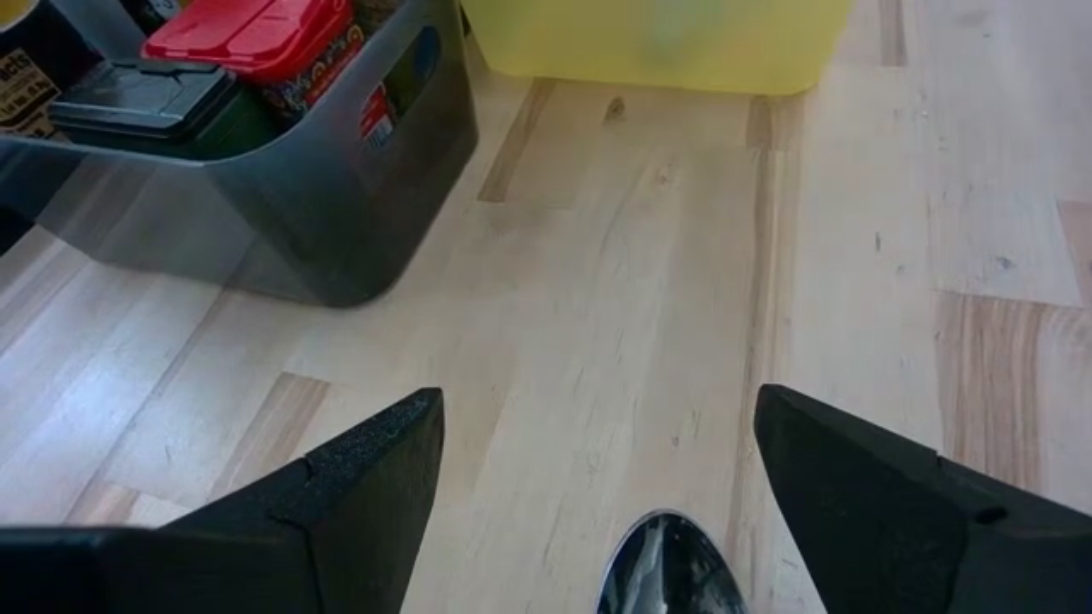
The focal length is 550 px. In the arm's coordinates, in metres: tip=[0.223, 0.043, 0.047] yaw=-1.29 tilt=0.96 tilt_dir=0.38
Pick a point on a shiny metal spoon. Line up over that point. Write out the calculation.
Shiny metal spoon: pixel (669, 577)
Where the gripper would land: (618, 501)
Gap right in the picture ≈ 0.011 m
Gap up in the picture ≈ -0.025 m
Picture right, in the arm's axes = (cos(yaw), sin(yaw)) = (cos(-1.29), sin(-1.29)) = (0.277, -0.961)
Picture up, in the arm's axes = (-sin(yaw), cos(yaw)) = (0.961, 0.277)
Move = gap right × picture right + gap up × picture up = 0.011 × (0.277, -0.961) + (-0.025) × (0.961, 0.277) = (-0.021, -0.017) m
Goal = tip + move = (0.223, 0.043) + (-0.021, -0.017) = (0.202, 0.026) m
Length of the move = √((-0.021)² + (-0.017)²) = 0.027 m
Lined up to begin with (within 0.02 m)? 0.027 ≥ 0.02, so no
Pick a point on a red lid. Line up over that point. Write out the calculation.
Red lid: pixel (263, 36)
Where the gripper would land: (618, 501)
Gap right in the picture ≈ -0.098 m
Gap up in the picture ≈ 0.125 m
Picture right, in the arm's axes = (cos(yaw), sin(yaw)) = (cos(-1.29), sin(-1.29)) = (0.277, -0.961)
Picture up, in the arm's axes = (-sin(yaw), cos(yaw)) = (0.961, 0.277)
Move = gap right × picture right + gap up × picture up = -0.098 × (0.277, -0.961) + 0.125 × (0.961, 0.277) = (0.093, 0.129) m
Goal = tip + move = (0.223, 0.043) + (0.093, 0.129) = (0.316, 0.172) m
Length of the move = √(0.093² + 0.129²) = 0.159 m
Lined up to begin with (within 0.02 m)? 0.159 ≥ 0.02, so no
